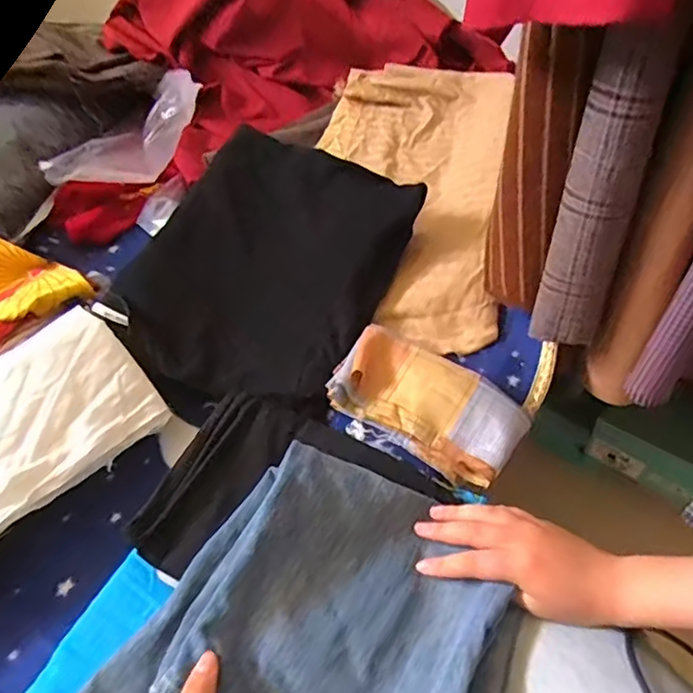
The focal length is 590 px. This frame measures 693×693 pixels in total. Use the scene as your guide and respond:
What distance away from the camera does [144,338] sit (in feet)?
1.931

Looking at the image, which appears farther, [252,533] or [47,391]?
[47,391]

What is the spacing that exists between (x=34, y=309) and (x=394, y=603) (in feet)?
1.450

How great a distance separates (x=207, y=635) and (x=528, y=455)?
33.28 inches

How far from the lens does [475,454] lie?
0.532 meters

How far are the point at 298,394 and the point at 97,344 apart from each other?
19.2 cm

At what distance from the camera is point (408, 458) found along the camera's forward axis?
1.784ft

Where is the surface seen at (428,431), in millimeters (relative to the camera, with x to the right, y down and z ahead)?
(75, 78, 539)

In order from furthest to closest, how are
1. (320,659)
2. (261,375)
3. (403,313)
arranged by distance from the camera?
1. (403,313)
2. (261,375)
3. (320,659)

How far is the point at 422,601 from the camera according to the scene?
0.440 m

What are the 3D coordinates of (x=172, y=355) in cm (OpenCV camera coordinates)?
(-17.3, 0.9, 58.7)

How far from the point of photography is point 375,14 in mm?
929

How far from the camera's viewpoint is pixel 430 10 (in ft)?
3.036

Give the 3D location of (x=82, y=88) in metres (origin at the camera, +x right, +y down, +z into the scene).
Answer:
(-0.361, -0.352, 0.807)

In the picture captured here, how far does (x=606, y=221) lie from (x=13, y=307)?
1.822 feet

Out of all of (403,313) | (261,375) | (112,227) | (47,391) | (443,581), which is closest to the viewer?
(443,581)

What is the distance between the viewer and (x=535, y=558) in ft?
1.394

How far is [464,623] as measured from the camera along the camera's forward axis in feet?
1.370

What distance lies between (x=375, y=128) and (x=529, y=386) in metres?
0.451

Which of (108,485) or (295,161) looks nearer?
(108,485)

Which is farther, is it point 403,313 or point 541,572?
point 403,313

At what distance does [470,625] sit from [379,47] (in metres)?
0.842

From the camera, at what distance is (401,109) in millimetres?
872
